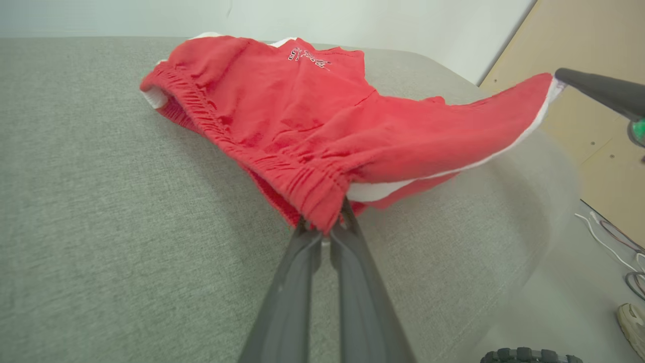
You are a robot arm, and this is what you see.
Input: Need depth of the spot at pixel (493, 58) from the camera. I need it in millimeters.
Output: 1176
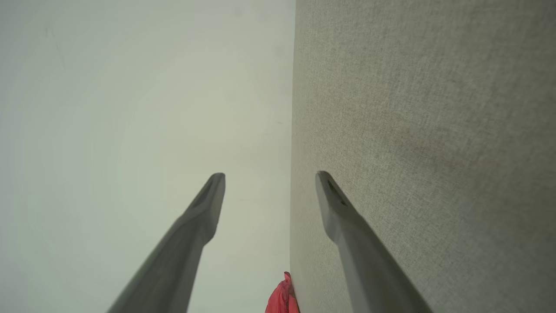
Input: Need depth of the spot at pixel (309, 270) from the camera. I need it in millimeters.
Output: 375
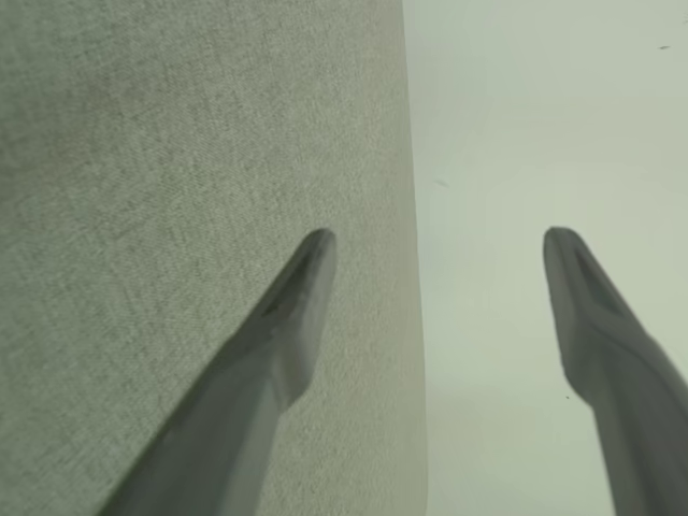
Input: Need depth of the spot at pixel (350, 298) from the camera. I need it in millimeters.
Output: 314
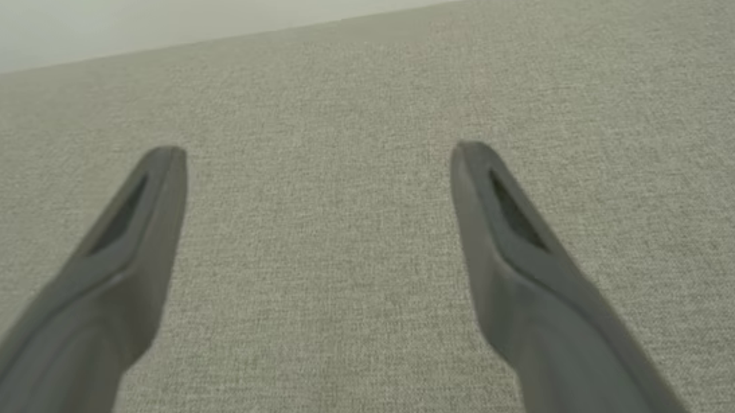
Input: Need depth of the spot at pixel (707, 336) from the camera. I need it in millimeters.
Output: 211
